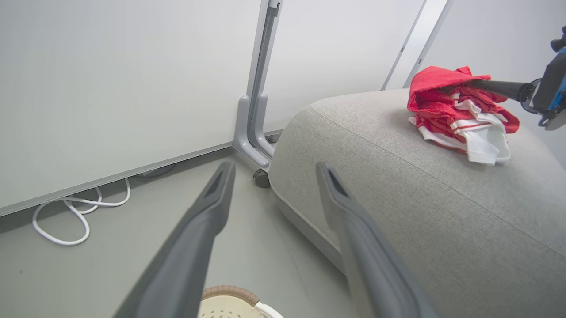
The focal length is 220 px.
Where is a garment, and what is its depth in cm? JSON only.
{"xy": [458, 119], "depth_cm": 32.4}
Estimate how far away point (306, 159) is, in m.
0.44
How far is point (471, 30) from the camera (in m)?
1.08
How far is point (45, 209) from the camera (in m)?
0.47
